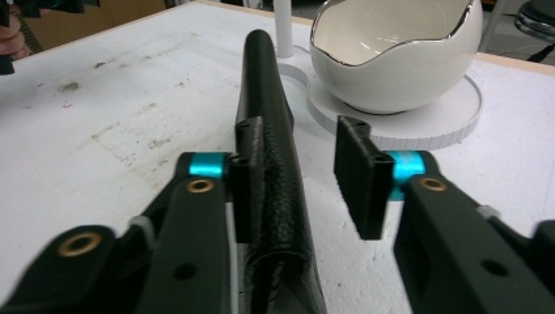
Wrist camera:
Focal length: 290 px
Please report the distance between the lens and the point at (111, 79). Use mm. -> 390 millimeters.
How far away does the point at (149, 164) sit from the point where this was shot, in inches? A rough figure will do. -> 10 inches.
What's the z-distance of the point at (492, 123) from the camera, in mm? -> 257 millimeters.
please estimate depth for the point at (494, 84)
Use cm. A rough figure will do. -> 30 centimeters.
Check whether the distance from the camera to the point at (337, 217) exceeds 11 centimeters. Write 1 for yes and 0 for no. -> 1
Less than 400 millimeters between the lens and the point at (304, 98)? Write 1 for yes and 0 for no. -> 1
